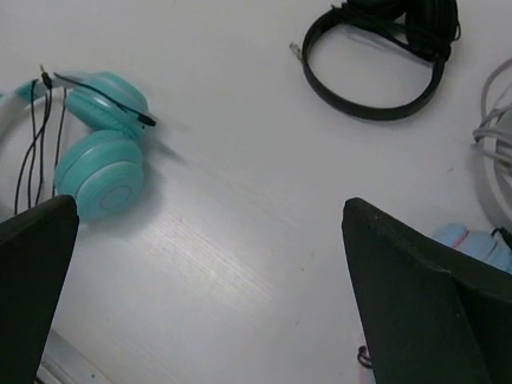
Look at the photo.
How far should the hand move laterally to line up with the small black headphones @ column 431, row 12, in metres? It's 0.207 metres to the right.
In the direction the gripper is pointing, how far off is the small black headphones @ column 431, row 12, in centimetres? 31.8 centimetres forward.
